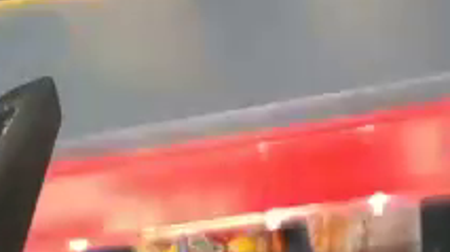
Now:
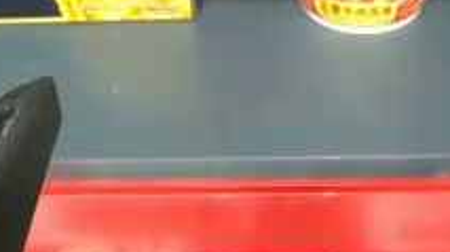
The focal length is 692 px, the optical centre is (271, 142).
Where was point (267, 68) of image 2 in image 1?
[260, 10]
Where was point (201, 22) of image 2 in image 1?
out of view
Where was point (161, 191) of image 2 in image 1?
[172, 155]
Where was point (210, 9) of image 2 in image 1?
out of view
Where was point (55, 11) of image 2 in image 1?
out of view
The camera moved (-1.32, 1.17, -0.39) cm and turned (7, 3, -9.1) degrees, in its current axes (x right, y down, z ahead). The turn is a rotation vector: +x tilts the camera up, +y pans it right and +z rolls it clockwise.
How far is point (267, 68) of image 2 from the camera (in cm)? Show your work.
Same point in image 1: (260, 10)
Lens distortion: small
With the camera's turn undone = (260, 10) rotated by (-7, -3, 9.1) degrees = (238, 93)
Shift in x = 238 − 267 = -29 px
Pixels from centre = 238 − 271 = -33 px
Depth = (focal length × move right − pixels from centre × move ahead) ÷ shift = (692 × (-1.32) − (-33) × (-0.39)) ÷ (-29) = (-913.44 − 12.87) ÷ (-29) = -926.31 ÷ (-29) = 31.9 cm
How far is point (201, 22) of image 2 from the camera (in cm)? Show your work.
Same point in image 1: out of view, so can't triangulate
Estimated depth ≈ 35.7 cm
